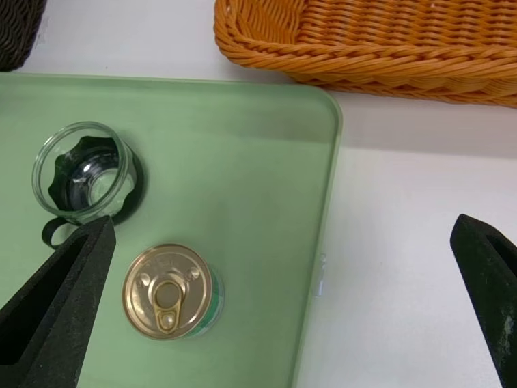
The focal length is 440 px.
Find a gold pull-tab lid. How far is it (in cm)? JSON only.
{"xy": [168, 294], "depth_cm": 30.2}
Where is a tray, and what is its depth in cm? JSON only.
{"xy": [231, 141], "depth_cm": 35.9}
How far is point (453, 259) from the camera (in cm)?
29.8
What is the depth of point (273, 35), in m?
0.339
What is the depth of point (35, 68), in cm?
43.5
